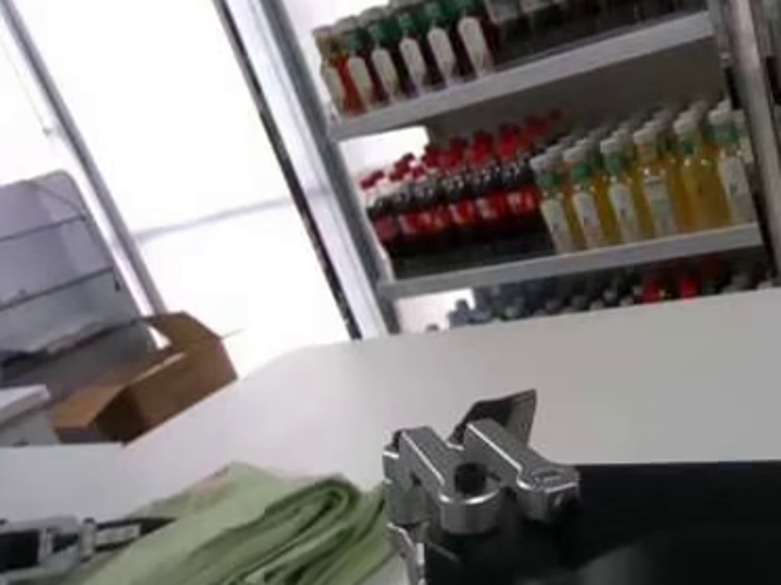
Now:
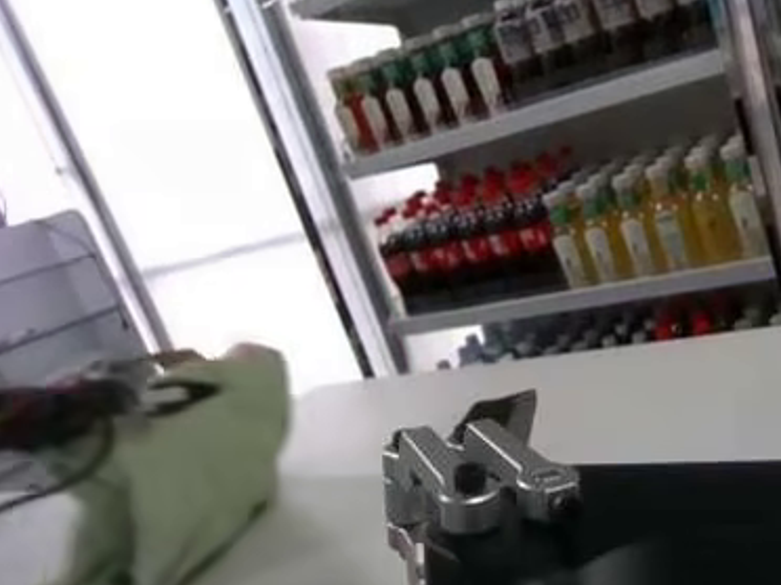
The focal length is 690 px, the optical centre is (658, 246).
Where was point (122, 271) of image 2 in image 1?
[113, 232]
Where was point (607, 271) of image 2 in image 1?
[595, 236]
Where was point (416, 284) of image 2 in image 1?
[404, 247]
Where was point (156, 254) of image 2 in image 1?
[144, 218]
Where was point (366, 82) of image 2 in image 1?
[351, 41]
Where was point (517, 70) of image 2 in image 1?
[504, 30]
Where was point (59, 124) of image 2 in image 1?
[44, 83]
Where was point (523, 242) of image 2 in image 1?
[511, 206]
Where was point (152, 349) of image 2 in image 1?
[145, 311]
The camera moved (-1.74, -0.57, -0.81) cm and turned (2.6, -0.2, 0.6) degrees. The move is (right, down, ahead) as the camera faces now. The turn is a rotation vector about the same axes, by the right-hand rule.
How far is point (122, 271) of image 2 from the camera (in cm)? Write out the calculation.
Same point in image 1: (113, 232)
Lens distortion: small
Corrected for the turn = (113, 232) rotated by (-2.6, 0.2, -0.6) degrees = (117, 269)
Disparity in x = 117 - 122 = -5 px, too small to triangulate
Depth ~ 264.3 cm
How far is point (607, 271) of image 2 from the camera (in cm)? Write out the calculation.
Same point in image 1: (595, 236)
Lens distortion: small
Corrected for the turn = (595, 236) rotated by (-2.6, 0.2, -0.6) degrees = (597, 268)
Disparity in x = 597 - 607 = -10 px
Pixels from centre = 597 - 658 = -61 px
Depth = (focal length * move right - pixels from centre * move ahead) / disparity = (690 * (-1.74) - (-61) * (-0.81)) / (-10) = (-1200.6 - 49.41) / (-10) = -1250.01 / (-10) = 125.0 cm
